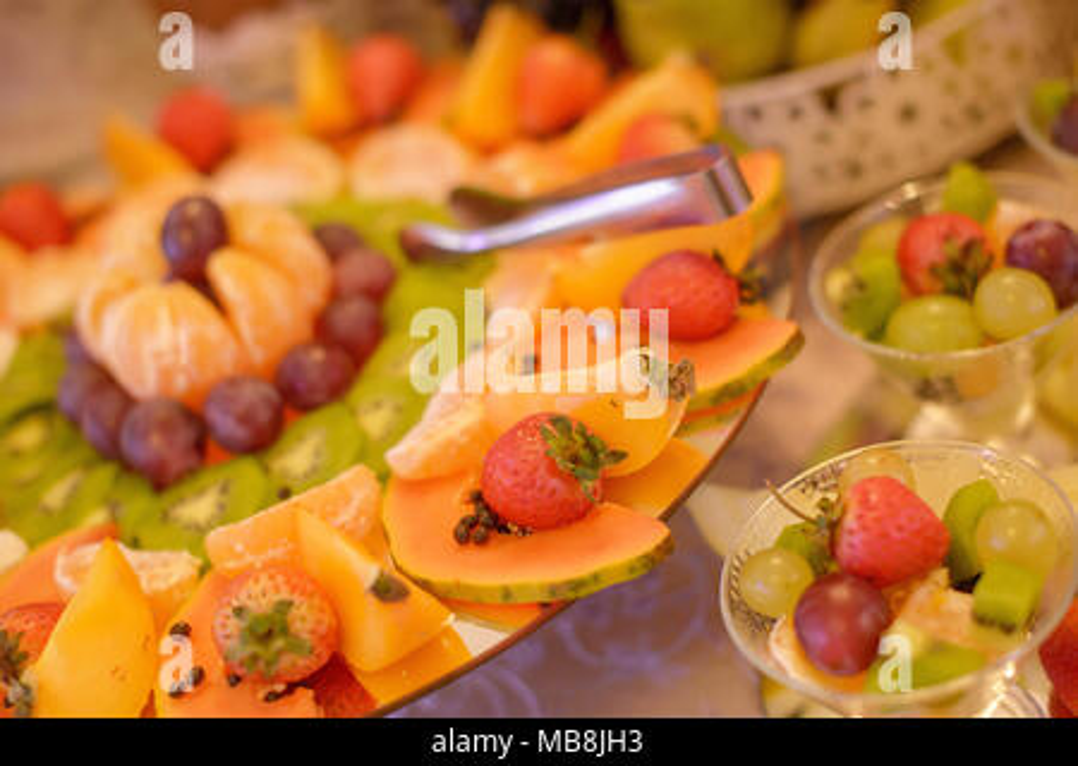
### What distance is the papaya slice at pixel (516, 556) from the camera at?
In camera coordinates, the papaya slice at pixel (516, 556) has a depth of 0.46 m.

### Tell which is farther away: the strawberry at pixel (544, 472) or the kiwi slice at pixel (202, 506).
As for the strawberry at pixel (544, 472) and the kiwi slice at pixel (202, 506), the farther away is the kiwi slice.

### Camera-to-surface at (465, 506) range?
From the viewpoint of this photo, the surface at (465, 506) is 0.48 m away.

### Estimate how far from the lens the metal serving tongs at pixel (590, 207) is.
From where the picture was taken, the metal serving tongs at pixel (590, 207) is about 0.55 m away.

### What's the length of the vector from the papaya slice at pixel (516, 556) to the kiwi slice at pixel (202, 506)?
The direct distance between the papaya slice at pixel (516, 556) and the kiwi slice at pixel (202, 506) works out to 0.12 m.

### What's the depth of the surface at (439, 654) in this frame?
Along the camera's viewing axis, the surface at (439, 654) is 0.46 m out.

### depth of the surface at (267, 120)
The distance between the lens and the surface at (267, 120) is 0.72 m.

### How far does the surface at (1002, 535) lie from the point of view of this shot?
Relative to the camera, the surface at (1002, 535) sits at a depth of 0.43 m.

